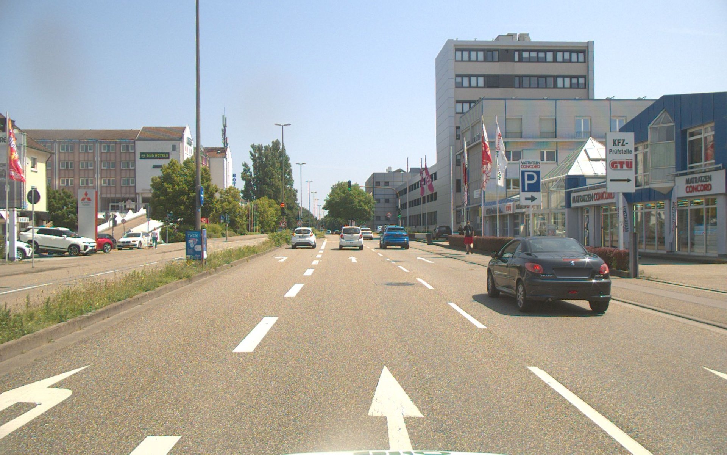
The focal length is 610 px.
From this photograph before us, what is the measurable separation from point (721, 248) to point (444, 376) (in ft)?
77.1

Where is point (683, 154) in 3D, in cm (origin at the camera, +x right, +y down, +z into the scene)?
(1442, -301, 2809)

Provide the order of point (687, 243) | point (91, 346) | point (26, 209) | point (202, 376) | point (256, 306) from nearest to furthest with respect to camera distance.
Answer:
1. point (202, 376)
2. point (91, 346)
3. point (256, 306)
4. point (687, 243)
5. point (26, 209)

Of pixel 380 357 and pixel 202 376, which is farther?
pixel 380 357

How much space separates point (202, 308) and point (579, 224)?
33.0 m

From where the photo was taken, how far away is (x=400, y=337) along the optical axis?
867 centimetres

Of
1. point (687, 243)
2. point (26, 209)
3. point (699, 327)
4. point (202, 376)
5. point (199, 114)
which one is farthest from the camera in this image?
point (26, 209)

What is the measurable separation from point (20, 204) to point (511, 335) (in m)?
30.6

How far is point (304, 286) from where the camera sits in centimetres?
1591

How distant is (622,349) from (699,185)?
21.9 meters

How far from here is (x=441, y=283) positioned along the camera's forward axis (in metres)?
17.1

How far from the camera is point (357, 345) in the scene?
8.07 metres

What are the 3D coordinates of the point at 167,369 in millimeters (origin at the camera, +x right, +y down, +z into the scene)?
(-2158, 1487, 6543)

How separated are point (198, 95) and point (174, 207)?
63.0 m

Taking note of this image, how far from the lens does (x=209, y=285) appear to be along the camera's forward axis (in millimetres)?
15832

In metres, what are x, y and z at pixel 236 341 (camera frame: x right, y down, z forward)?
(-1.78, 1.50, 8.19)

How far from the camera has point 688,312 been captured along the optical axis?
1119cm

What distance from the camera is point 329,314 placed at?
10.9 meters

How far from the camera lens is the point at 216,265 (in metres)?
19.8

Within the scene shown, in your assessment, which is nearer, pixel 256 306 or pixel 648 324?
pixel 648 324

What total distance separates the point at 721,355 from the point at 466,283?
31.3 feet

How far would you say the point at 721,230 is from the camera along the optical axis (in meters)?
25.4

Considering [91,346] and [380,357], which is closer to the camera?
[380,357]
